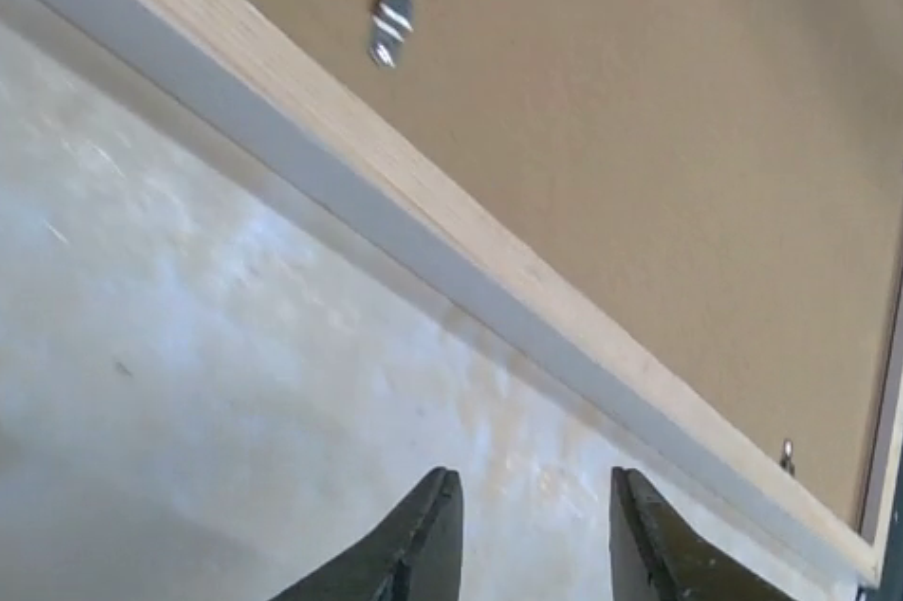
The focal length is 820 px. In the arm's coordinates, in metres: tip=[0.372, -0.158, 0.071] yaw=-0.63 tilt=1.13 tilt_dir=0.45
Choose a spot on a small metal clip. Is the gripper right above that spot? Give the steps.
Small metal clip: pixel (389, 19)
Spot straight below the gripper: (350, 476)
Error right in the picture ≈ 0.006 m
Error up in the picture ≈ 0.109 m
Picture right, in the arm's axes = (cos(yaw), sin(yaw)) = (cos(-0.63), sin(-0.63)) = (0.808, -0.589)
Picture up, in the arm's axes = (-sin(yaw), cos(yaw)) = (0.589, 0.808)
Move = error right · picture right + error up · picture up = 0.006 · (0.808, -0.589) + 0.109 · (0.589, 0.808) = (0.069, 0.085) m
New position = tip + move = (0.372, -0.158) + (0.069, 0.085) = (0.441, -0.073) m
Distance to move = √(0.069² + 0.085²) = 0.109 m
Lined up (within 0.02 m)? 0.109 ≥ 0.02, so no
